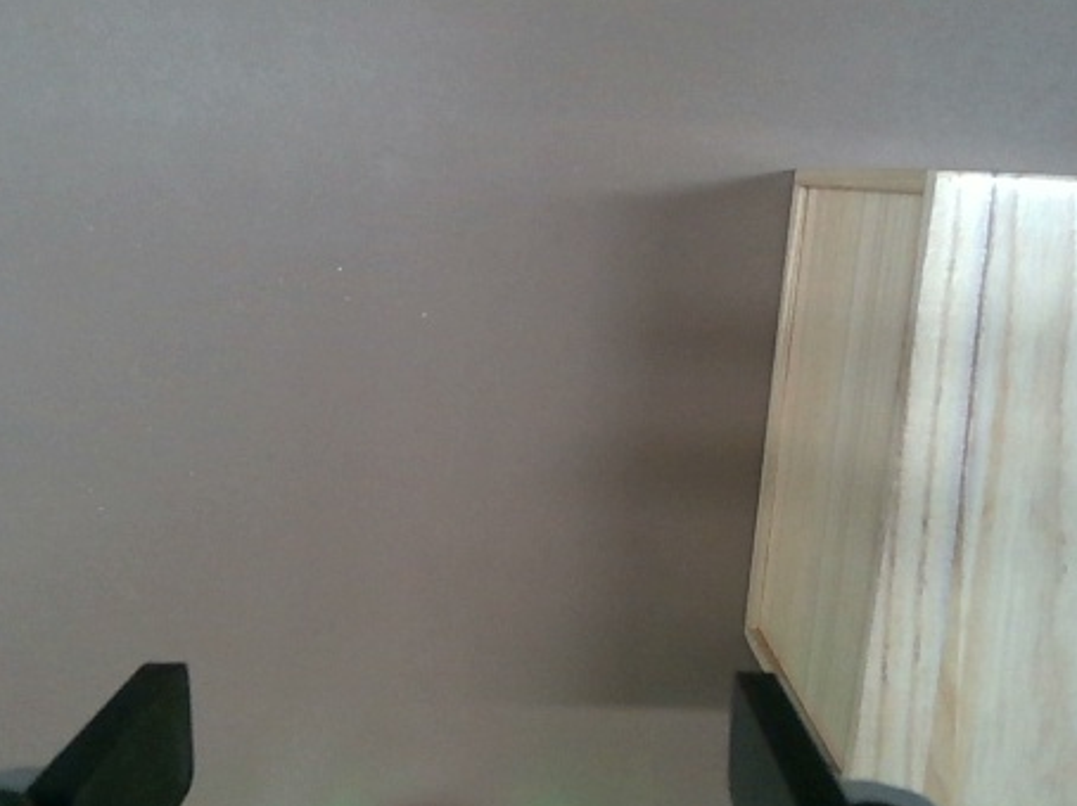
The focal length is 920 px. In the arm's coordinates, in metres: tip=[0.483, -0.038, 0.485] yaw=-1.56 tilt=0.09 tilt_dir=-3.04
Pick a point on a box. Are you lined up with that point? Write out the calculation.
Box: pixel (1037, 510)
Spot straight below the gripper: (499, 343)
Gap right in the image ≈ 0.269 m
Gap up in the image ≈ -0.059 m
Image right, in the arm's axes = (cos(yaw), sin(yaw)) = (cos(-1.56), sin(-1.56)) = (0.011, -1.000)
Image up, in the arm's axes = (-sin(yaw), cos(yaw)) = (1.000, 0.011)
Move = gap right × image right + gap up × image up = 0.269 × (0.011, -1.000) + (-0.059) × (1.000, 0.011) = (-0.056, -0.270) m
New position = tip + move = (0.483, -0.038) + (-0.056, -0.270) = (0.427, -0.308) m
Length of the move = √((-0.056)² + (-0.270)²) = 0.276 m
Lined up (within 0.02 m)? 0.276 ≥ 0.02, so no
